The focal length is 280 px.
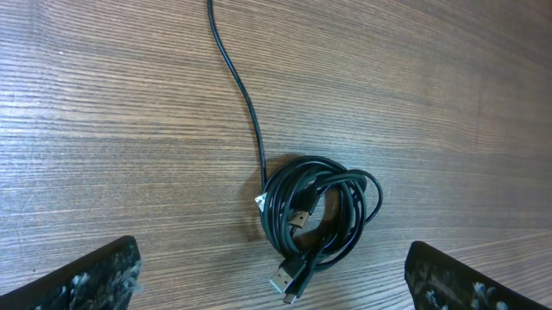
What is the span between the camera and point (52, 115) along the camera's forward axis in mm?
166

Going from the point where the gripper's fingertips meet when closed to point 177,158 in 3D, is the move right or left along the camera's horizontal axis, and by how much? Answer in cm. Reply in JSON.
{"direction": "left", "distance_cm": 6.9}

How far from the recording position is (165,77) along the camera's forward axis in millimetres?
193

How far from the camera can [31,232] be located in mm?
163

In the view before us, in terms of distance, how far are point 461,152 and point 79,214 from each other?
0.389m

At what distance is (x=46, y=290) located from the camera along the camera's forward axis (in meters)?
0.059

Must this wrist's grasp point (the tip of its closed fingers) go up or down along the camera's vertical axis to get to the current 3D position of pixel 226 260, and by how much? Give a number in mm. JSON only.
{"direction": "down", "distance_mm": 47}

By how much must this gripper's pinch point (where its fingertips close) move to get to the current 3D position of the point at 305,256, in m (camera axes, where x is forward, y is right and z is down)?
(0.115, 0.023, 0.042)

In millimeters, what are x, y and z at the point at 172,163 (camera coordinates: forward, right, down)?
(196, -73, 5)

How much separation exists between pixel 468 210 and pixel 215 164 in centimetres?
32.7

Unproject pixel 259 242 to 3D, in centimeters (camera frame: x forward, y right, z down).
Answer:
(22.6, -1.4, 7.0)

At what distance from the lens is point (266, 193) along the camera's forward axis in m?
0.214

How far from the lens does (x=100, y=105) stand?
177mm

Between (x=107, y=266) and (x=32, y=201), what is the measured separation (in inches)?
5.07

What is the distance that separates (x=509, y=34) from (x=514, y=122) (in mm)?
122

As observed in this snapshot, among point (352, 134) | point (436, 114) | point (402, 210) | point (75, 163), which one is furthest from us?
point (436, 114)

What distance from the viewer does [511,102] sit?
387 millimetres

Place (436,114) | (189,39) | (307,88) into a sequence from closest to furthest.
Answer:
1. (189,39)
2. (307,88)
3. (436,114)

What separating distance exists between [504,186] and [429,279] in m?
0.407

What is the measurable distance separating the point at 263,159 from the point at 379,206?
0.129 meters

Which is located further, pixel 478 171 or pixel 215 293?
pixel 478 171

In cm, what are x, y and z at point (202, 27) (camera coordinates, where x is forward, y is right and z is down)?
(20.3, -5.4, -9.3)

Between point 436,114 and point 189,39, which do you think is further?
point 436,114

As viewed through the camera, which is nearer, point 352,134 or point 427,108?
point 352,134

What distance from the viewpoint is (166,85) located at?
193 mm

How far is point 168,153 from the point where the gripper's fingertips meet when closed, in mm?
129

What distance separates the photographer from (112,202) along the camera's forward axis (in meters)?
0.181
